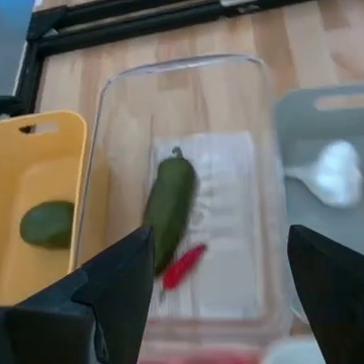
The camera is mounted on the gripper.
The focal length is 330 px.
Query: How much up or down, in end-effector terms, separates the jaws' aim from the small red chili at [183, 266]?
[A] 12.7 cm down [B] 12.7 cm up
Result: [A]
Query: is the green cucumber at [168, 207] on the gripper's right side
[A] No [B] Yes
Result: [A]
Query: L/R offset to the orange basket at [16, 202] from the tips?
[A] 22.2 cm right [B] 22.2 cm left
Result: [B]
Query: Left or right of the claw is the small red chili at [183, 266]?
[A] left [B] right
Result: [A]
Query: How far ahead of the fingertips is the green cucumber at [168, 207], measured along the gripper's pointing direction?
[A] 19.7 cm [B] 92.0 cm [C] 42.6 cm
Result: [A]
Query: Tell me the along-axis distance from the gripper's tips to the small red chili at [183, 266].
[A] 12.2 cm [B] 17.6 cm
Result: [B]
